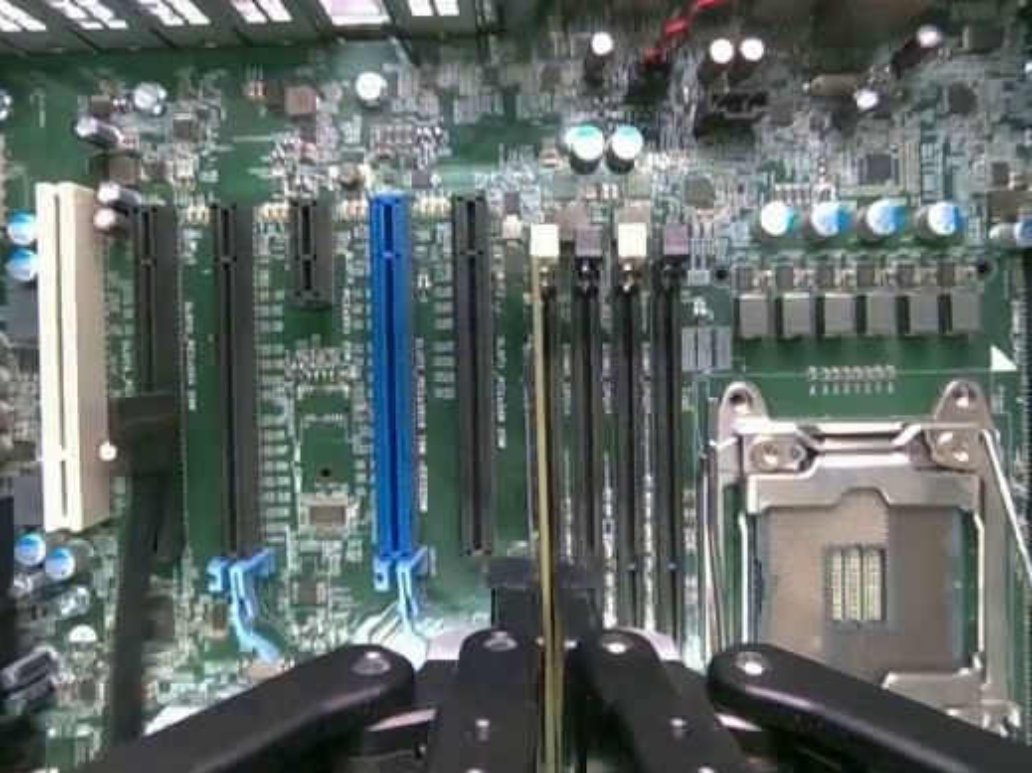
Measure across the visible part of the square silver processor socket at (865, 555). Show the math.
True size ≈ 7.7 cm
Edge pixels: (702, 557), (1009, 555)
Apparent size = √((1009 - 702)² + (557 - 555)²) = 307 px
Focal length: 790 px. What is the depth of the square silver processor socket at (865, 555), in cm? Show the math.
Depth = focal length × true size / apparent size = 790 × 7.7 / 307 = 19.8 cm
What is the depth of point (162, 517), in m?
0.195
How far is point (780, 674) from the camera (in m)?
0.097
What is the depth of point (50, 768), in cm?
20.8
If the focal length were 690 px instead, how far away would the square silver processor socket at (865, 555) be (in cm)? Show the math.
Depth = focal length × true size / apparent size = 690 × 7.7 / 307 = 17.3 cm
